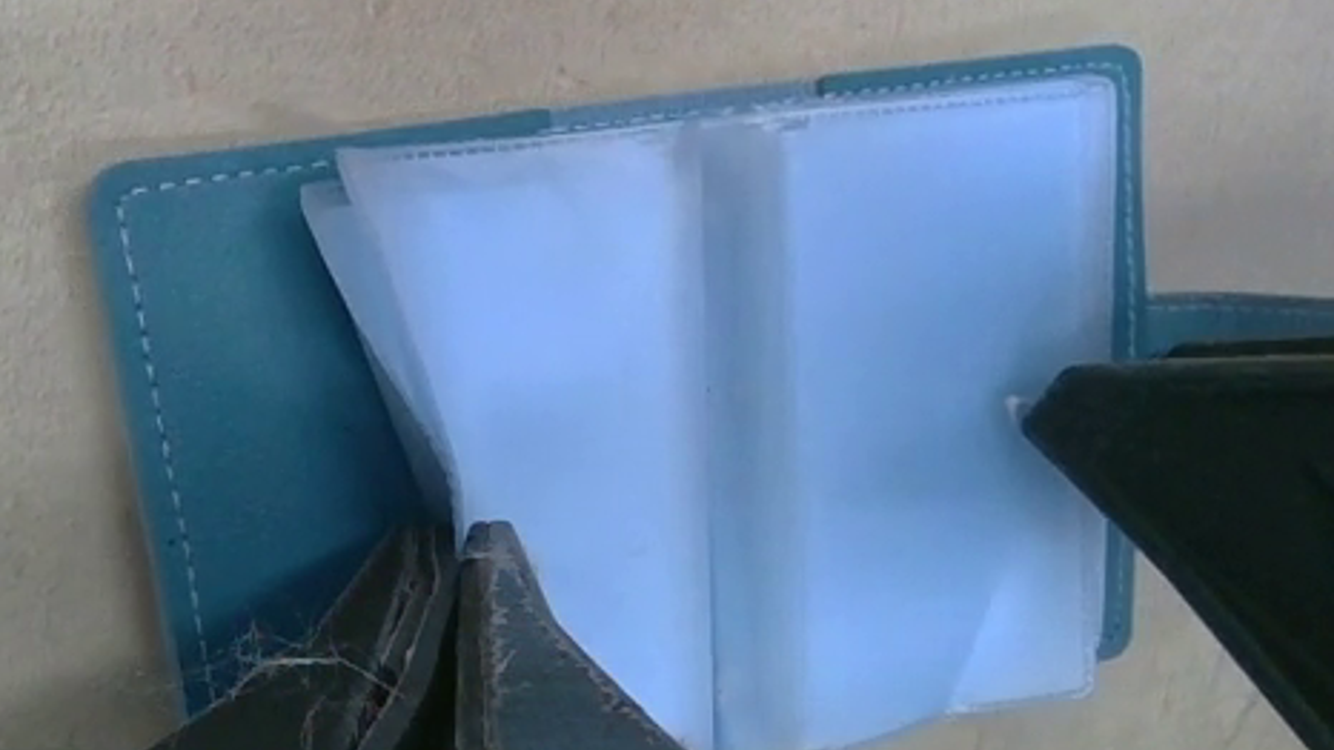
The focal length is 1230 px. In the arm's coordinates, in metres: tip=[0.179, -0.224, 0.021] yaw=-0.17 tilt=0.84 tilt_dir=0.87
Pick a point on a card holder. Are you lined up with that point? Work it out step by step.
Card holder: pixel (725, 393)
Going straight down, the gripper lands at: (414, 529)
Offset right in the picture ≈ 0.044 m
Offset up in the picture ≈ 0.016 m
Picture right, in the arm's axes = (cos(yaw), sin(yaw)) = (cos(-0.17), sin(-0.17)) = (0.986, -0.169)
Picture up, in the arm's axes = (-sin(yaw), cos(yaw)) = (0.169, 0.986)
Move = offset right · picture right + offset up · picture up = 0.044 · (0.986, -0.169) + 0.016 · (0.169, 0.986) = (0.046, 0.008) m
New position = tip + move = (0.179, -0.224) + (0.046, 0.008) = (0.225, -0.216) m
Length of the move = √(0.046² + 0.008²) = 0.047 m
Lined up (within 0.02 m)? 0.047 ≥ 0.02, so no
